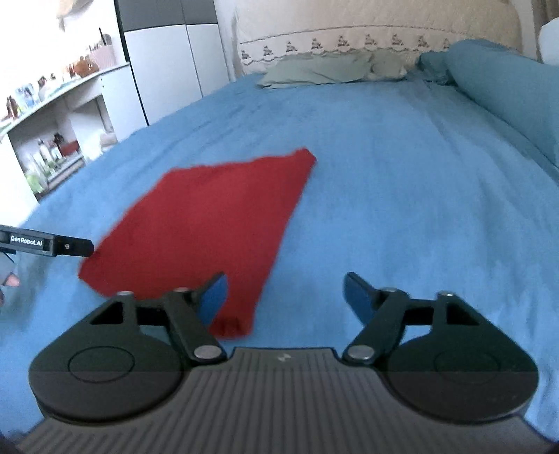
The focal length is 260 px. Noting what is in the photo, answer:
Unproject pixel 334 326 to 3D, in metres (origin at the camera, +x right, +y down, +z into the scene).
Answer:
(0.037, 0.077, 0.183)

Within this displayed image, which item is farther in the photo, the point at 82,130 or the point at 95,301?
the point at 82,130

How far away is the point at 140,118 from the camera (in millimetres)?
1062

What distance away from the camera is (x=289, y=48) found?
4.285 feet

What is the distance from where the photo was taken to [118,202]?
1.358 ft

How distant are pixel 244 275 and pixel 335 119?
1.546ft

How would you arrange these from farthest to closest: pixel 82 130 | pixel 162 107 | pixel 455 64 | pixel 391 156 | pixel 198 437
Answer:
pixel 162 107
pixel 82 130
pixel 455 64
pixel 391 156
pixel 198 437

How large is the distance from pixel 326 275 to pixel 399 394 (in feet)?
0.598

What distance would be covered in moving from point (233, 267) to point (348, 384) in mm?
202

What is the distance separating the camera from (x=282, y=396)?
45 millimetres

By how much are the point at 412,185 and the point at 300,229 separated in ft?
0.539

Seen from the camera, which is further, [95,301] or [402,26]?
[402,26]

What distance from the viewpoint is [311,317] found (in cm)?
19.2

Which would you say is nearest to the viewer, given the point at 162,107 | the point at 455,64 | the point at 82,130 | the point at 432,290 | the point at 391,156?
the point at 432,290

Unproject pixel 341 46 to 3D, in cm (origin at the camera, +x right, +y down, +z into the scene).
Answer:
(32.8, -101.1, 122.6)

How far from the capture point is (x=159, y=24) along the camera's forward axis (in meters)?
1.027

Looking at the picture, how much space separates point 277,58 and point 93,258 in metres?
1.513

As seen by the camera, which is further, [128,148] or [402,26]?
[402,26]

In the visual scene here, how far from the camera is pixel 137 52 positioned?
94.2cm

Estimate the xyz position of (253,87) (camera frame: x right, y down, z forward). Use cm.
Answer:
(-14.7, -64.9, 112.9)

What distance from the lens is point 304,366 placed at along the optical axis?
2.15 inches

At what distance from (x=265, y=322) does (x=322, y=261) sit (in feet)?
0.260

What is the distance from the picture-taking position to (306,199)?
1.046 ft
